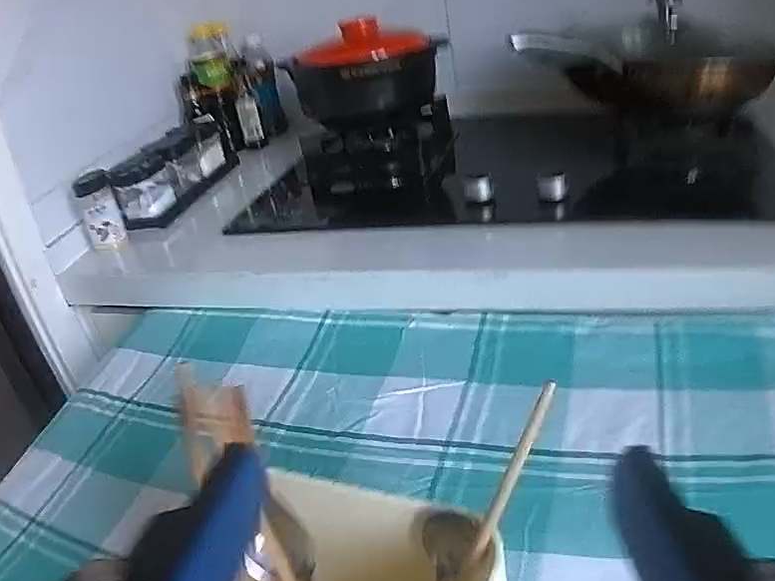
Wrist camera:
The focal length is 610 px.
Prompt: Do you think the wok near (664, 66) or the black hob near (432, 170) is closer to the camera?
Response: wok

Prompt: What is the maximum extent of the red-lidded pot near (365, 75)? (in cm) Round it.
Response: 22

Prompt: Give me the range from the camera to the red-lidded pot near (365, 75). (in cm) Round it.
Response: 76

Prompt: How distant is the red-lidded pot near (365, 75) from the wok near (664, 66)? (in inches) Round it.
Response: 15

